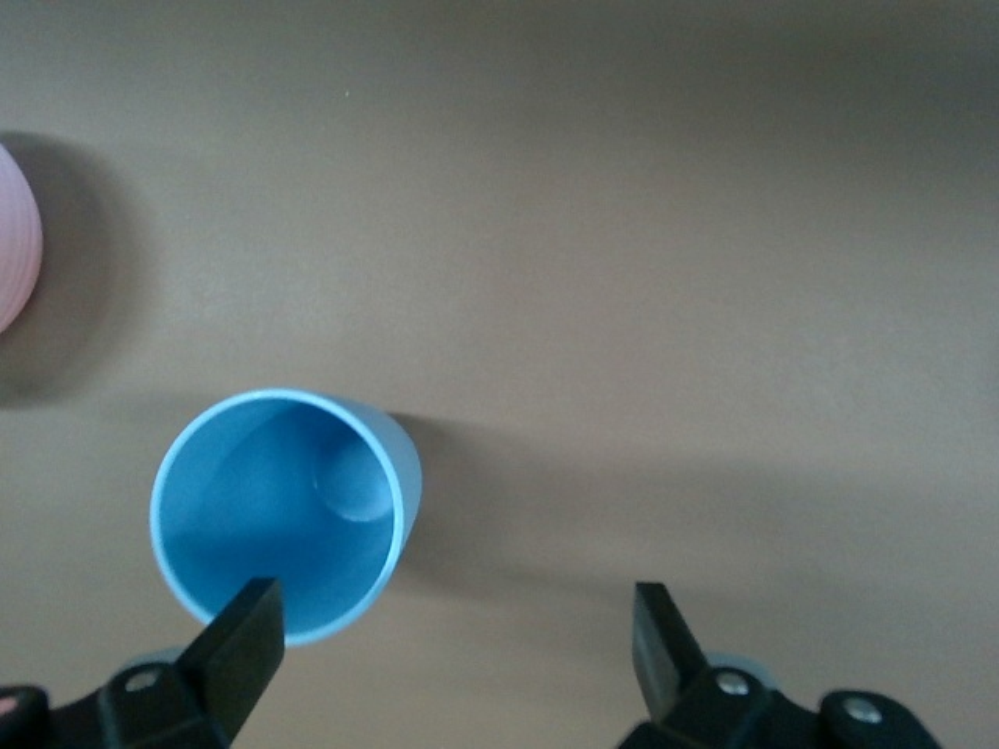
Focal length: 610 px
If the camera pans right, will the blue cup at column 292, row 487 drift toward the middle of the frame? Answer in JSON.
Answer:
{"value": "no"}
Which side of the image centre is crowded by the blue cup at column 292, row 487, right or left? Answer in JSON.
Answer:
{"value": "left"}
